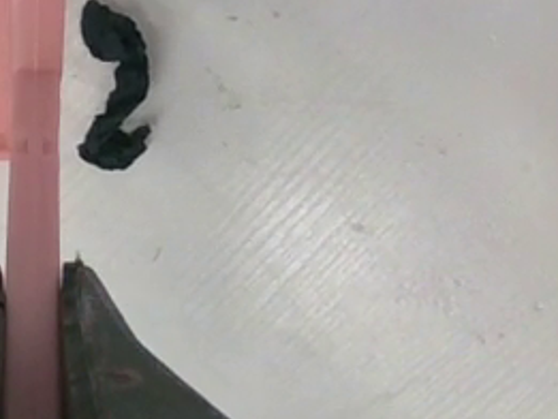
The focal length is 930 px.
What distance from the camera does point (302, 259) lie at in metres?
0.393

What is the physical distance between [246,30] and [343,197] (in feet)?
0.254

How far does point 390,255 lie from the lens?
39.5 cm

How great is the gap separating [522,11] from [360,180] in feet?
0.287

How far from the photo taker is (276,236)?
15.38 inches

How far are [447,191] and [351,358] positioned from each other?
0.078 metres

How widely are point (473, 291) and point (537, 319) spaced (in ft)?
0.088

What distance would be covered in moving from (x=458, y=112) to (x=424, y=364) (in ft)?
0.338

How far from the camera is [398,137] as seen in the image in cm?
38.8

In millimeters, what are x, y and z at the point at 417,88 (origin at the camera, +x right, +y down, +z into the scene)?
(51, -48, 385)

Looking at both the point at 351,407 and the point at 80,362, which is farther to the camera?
the point at 351,407

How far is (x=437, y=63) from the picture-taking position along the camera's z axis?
0.384m

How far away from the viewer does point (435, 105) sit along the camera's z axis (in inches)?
15.20

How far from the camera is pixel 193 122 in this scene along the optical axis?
1.249ft

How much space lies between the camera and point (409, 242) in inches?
15.54

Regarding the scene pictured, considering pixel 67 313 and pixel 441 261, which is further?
pixel 441 261

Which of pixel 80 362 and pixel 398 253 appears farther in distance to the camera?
pixel 398 253

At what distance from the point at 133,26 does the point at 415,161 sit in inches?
4.88

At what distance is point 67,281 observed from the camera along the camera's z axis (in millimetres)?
127

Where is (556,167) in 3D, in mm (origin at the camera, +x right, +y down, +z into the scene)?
(103, -17, 394)

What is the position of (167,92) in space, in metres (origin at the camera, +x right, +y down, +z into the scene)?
(-0.046, -0.048, 0.378)
